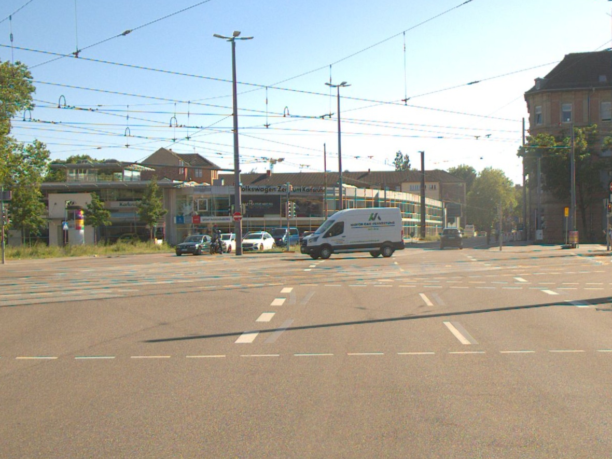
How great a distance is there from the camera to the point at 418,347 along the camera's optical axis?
454 inches

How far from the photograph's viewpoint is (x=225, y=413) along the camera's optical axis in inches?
294

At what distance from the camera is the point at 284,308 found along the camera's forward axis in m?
17.2

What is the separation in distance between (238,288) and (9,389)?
13.8m

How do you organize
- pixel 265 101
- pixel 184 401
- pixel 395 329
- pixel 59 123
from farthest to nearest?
pixel 265 101 → pixel 59 123 → pixel 395 329 → pixel 184 401

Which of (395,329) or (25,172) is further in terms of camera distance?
(25,172)

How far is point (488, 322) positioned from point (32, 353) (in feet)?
25.3

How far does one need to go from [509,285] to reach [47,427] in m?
17.9

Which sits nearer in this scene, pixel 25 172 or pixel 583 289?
pixel 583 289

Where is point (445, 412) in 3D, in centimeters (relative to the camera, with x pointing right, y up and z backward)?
(120, -151, -718)

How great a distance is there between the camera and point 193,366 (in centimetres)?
1010

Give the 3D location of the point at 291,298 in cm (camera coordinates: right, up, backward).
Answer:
(-33, -152, -1942)

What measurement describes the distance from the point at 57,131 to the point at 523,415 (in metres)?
29.1

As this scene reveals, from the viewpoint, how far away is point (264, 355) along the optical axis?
36.0ft

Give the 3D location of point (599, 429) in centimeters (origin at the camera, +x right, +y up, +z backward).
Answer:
(234, -152, -654)

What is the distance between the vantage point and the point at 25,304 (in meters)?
18.3

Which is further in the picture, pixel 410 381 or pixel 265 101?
pixel 265 101

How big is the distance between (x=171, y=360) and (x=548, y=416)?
4982mm

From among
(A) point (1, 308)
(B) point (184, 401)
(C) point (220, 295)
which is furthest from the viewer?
(C) point (220, 295)

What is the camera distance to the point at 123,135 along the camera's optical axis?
115ft

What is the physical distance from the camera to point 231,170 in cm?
5547

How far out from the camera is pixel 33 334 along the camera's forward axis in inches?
515

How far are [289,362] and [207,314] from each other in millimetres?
6176
